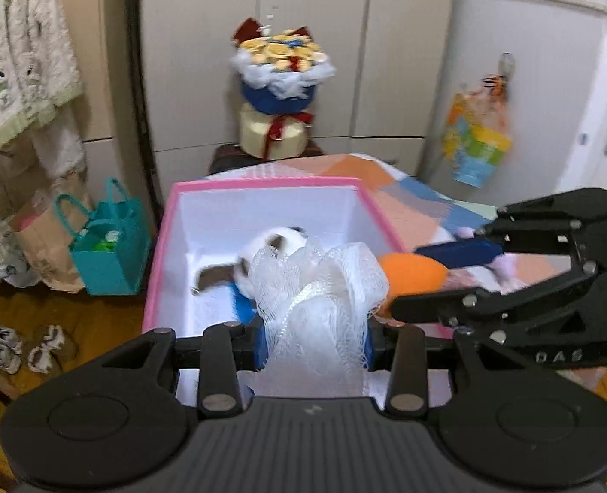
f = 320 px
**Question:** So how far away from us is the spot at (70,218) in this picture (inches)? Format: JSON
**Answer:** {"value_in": 33.0}

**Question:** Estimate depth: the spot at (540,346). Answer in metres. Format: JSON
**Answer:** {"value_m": 0.091}

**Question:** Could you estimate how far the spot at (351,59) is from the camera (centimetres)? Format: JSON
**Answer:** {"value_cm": 92.0}

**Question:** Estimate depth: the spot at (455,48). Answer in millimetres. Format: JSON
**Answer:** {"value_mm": 929}

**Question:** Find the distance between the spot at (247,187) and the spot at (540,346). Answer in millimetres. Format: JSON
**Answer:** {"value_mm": 300}

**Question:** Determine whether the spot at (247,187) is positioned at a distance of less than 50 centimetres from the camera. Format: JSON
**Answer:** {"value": true}

